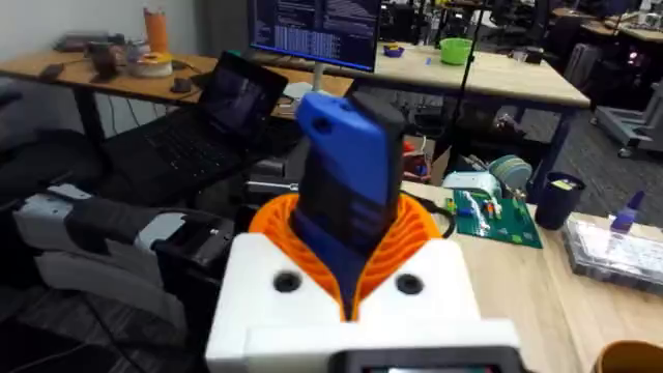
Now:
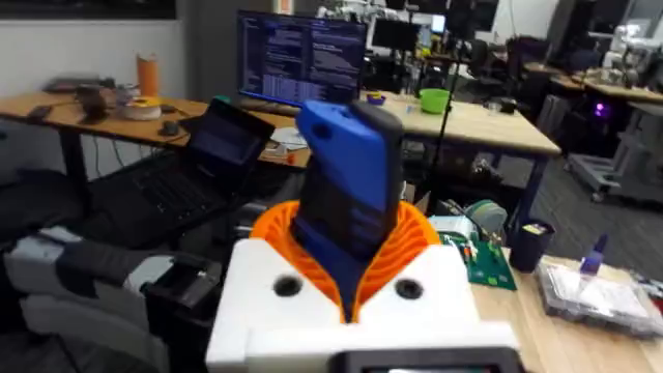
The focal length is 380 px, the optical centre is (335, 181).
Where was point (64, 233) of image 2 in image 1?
[73, 190]
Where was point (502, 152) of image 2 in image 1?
[527, 106]
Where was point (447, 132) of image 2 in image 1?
[468, 85]
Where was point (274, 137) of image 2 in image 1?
[287, 93]
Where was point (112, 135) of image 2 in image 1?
[125, 93]
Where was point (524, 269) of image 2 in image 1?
[551, 227]
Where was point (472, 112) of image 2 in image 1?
[496, 62]
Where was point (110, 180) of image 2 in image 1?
[125, 138]
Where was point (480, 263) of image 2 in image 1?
[503, 220]
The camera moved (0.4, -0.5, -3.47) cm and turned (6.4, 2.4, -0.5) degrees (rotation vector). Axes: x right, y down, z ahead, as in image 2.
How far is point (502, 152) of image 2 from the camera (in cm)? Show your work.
Match in image 1: (527, 106)
Lens distortion: small
Without the rotation = (527, 106) rotated by (-6.4, -2.4, 0.5) degrees = (505, 152)
Disparity in x = 505 - 502 = 3 px, too small to triangulate
Depth ~ 246.5 cm
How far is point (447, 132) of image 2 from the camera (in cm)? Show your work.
Match in image 1: (468, 85)
Lens distortion: small
Without the rotation = (468, 85) rotated by (-6.4, -2.4, 0.5) degrees = (448, 131)
Disparity in x = 448 - 447 = 1 px, too small to triangulate
Depth ~ 251.7 cm
